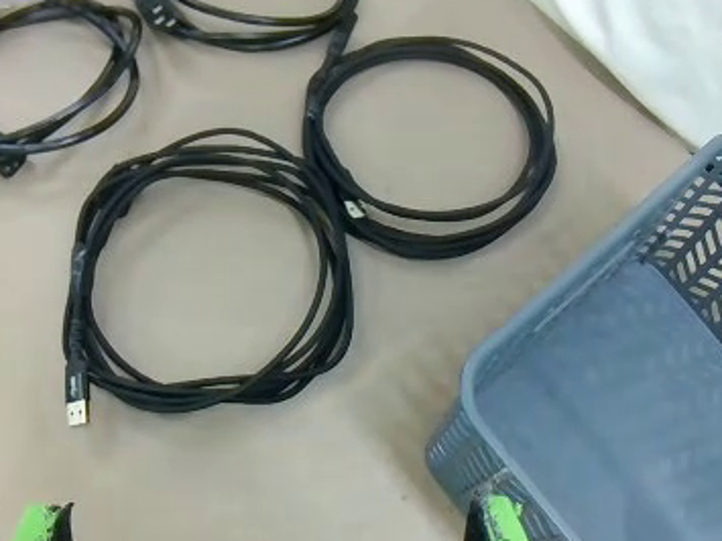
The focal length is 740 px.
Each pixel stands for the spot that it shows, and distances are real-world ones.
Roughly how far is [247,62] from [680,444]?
1.225ft

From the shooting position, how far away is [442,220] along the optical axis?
1.429ft

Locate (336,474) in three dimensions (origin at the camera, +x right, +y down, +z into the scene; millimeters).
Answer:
(-12, 109, 382)

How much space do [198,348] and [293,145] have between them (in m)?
0.146

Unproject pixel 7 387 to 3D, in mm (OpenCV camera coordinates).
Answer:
(-198, 65, 376)

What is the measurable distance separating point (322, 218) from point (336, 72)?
11.1cm

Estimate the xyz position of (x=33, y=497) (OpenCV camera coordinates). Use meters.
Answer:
(-0.175, 0.122, 0.354)

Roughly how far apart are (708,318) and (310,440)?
264 millimetres

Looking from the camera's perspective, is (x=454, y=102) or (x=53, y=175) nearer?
(x=53, y=175)

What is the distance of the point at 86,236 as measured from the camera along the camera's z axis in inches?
15.74

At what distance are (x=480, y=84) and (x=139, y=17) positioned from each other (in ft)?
0.794

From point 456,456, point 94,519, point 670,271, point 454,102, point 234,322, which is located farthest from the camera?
point 454,102

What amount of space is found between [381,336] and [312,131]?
0.443ft

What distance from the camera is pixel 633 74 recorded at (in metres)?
0.505

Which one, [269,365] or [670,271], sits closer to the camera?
[269,365]

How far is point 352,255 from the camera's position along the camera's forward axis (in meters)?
0.435

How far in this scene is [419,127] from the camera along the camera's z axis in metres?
0.480

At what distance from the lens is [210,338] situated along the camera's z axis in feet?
1.324

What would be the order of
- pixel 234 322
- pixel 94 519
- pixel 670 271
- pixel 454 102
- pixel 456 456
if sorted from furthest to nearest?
pixel 454 102, pixel 670 271, pixel 234 322, pixel 94 519, pixel 456 456

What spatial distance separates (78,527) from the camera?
35.1cm

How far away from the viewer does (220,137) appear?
1.504 ft

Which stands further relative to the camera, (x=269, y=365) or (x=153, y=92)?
(x=153, y=92)

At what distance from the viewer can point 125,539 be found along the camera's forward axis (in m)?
0.353
